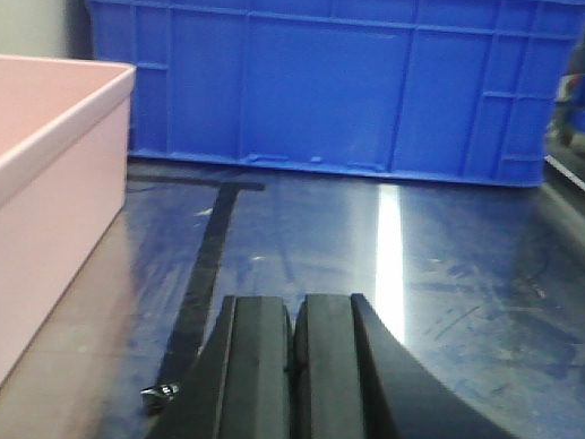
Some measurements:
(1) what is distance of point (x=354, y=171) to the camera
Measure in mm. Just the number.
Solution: 519
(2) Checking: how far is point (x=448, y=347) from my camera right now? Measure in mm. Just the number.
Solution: 301
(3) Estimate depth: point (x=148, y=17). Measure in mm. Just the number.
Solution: 466
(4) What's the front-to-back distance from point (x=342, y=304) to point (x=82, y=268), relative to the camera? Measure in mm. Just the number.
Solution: 240
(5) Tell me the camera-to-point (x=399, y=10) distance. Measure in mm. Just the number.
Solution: 460
